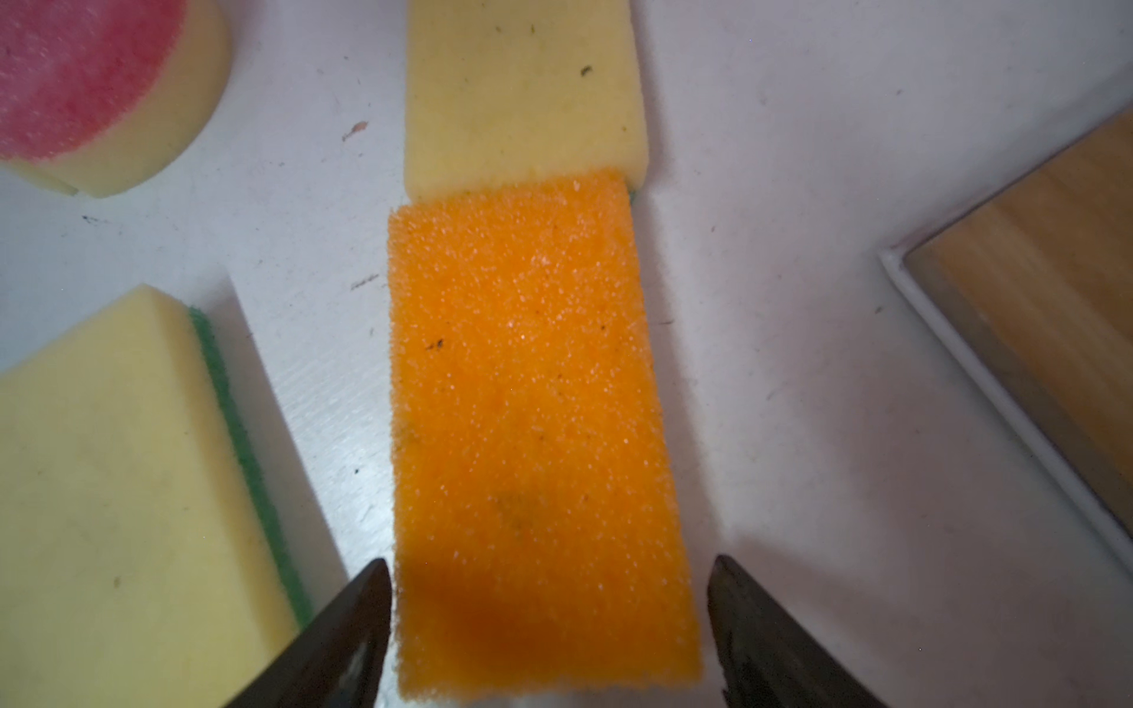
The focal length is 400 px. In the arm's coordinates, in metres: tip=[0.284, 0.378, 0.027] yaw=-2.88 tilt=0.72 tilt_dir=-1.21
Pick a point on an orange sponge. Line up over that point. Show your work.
Orange sponge: at (544, 593)
Spot straight below the gripper: (550, 579)
Offset right in the picture ≈ 0.000 m
Offset up in the picture ≈ -0.001 m
Picture right, in the arm's axes = (cos(yaw), sin(yaw)) = (cos(-2.88), sin(-2.88)) = (-0.966, -0.259)
Picture up, in the arm's axes = (-sin(yaw), cos(yaw)) = (0.259, -0.966)
Move = offset right · picture right + offset up · picture up = 0.000 · (-0.966, -0.259) + (-0.001) · (0.259, -0.966) = (0.000, 0.001) m
Goal = tip + move = (0.284, 0.378) + (0.000, 0.001) = (0.284, 0.379) m
Distance to move = √(0.000² + 0.001²) = 0.001 m
Already lined up (within 0.02 m)? 0.001 < 0.02, so yes
